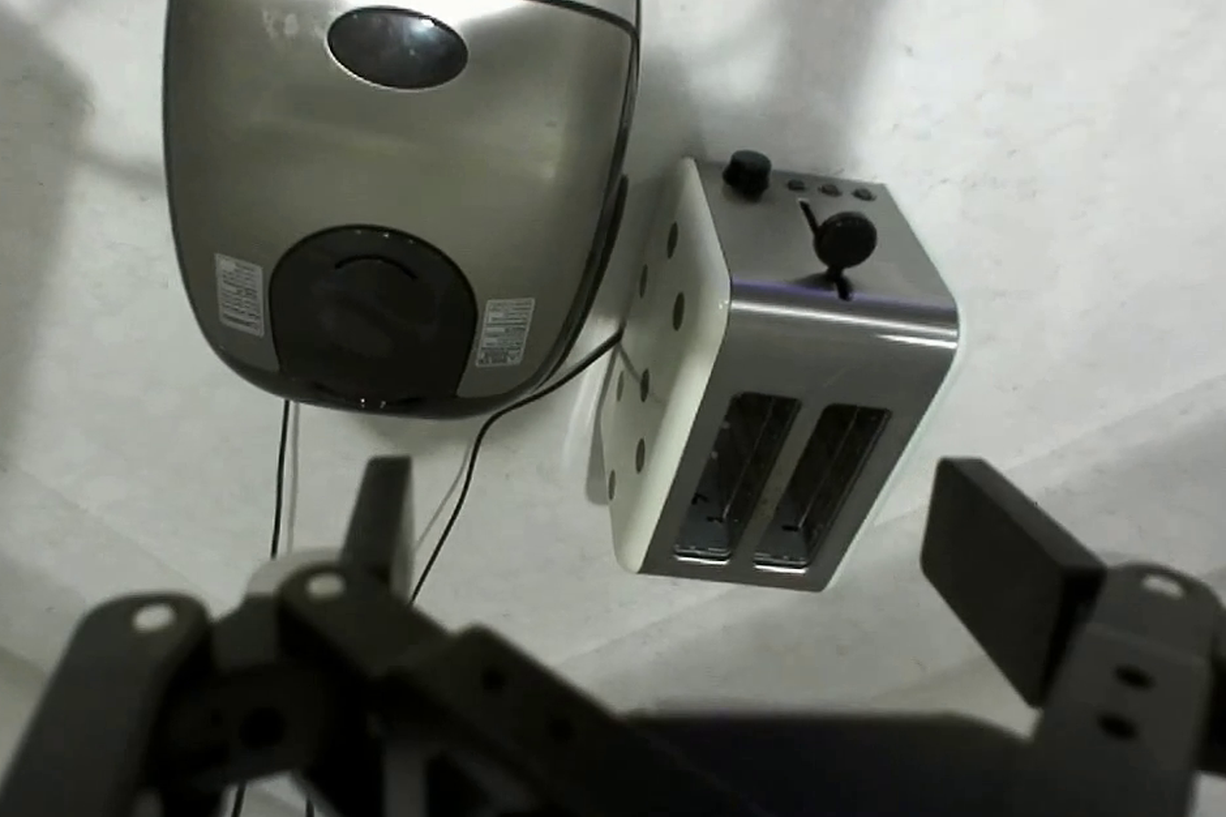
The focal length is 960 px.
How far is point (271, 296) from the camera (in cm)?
47.7
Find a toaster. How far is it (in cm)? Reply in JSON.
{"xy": [794, 364], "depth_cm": 52.2}
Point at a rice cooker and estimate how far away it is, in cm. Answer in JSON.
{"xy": [399, 174], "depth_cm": 43.0}
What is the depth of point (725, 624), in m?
0.93
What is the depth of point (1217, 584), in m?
0.69
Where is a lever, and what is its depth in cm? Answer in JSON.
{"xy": [844, 239], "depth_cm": 51.1}
